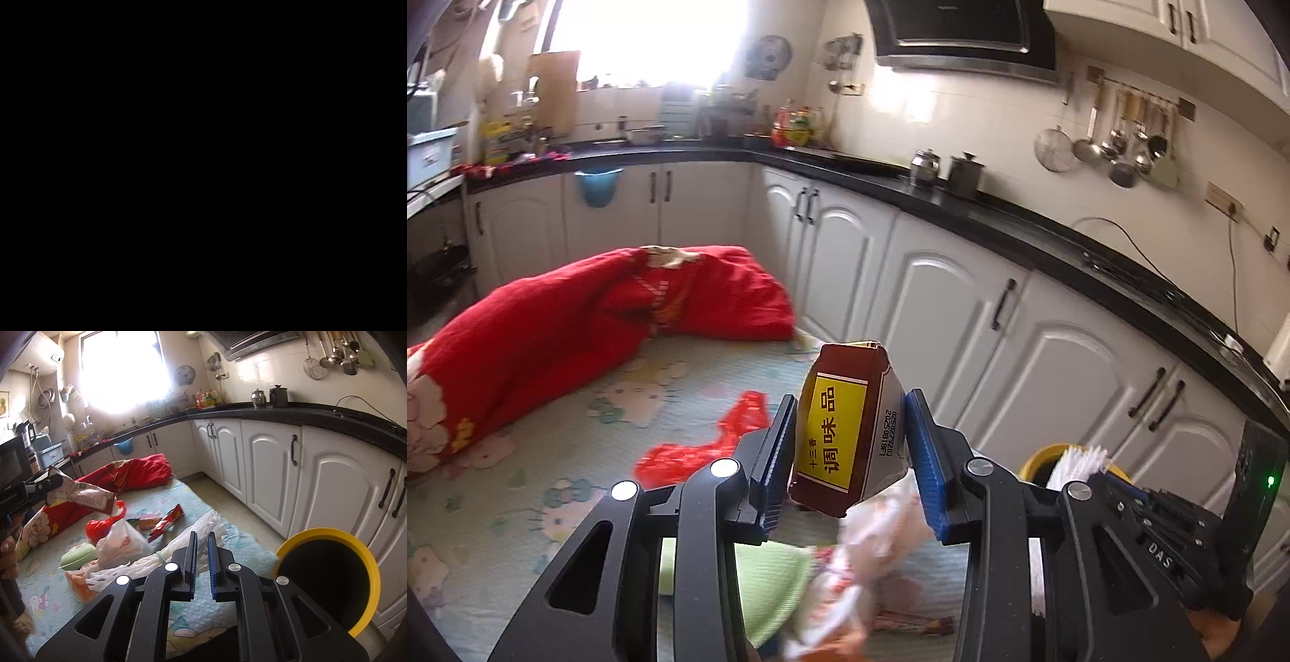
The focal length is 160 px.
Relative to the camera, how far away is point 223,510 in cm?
125.1

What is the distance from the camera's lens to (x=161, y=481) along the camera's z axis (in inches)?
19.32

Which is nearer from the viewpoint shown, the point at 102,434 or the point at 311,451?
the point at 311,451

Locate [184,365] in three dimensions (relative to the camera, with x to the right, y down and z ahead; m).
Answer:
(-0.236, -1.771, 1.505)

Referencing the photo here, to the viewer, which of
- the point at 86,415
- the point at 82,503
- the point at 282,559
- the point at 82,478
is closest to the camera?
the point at 82,503

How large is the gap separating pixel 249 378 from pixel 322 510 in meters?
1.355

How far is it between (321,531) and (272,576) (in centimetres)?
18.6

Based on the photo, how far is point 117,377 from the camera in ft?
4.324

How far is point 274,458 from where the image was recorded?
651 mm

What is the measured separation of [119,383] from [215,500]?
188.4cm

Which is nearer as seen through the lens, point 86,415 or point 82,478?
point 82,478

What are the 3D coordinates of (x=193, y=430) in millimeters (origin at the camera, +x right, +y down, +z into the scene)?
(-86, -680, 1466)

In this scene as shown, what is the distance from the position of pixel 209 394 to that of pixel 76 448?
1.760 metres

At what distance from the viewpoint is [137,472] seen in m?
0.515

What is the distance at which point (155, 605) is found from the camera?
5.1 centimetres

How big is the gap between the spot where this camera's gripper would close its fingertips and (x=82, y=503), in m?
0.164

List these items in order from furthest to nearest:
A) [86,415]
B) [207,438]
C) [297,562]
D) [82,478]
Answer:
[86,415], [207,438], [82,478], [297,562]

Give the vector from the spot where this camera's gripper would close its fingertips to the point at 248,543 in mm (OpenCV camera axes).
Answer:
(81, 44, 132)

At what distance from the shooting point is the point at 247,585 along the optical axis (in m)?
0.064

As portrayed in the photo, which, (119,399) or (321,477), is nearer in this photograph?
(321,477)

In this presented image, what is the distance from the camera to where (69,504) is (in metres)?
0.399

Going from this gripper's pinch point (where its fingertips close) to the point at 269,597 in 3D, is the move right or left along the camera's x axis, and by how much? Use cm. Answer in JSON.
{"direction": "right", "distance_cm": 3.3}

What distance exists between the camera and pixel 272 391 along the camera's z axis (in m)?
0.833

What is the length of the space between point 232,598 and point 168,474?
0.489 metres

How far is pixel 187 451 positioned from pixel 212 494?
20.93 inches

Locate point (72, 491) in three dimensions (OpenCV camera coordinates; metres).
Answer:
(-0.176, -0.009, 0.157)

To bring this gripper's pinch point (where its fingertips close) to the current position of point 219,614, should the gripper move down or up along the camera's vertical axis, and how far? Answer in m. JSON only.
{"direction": "down", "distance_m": 0.117}
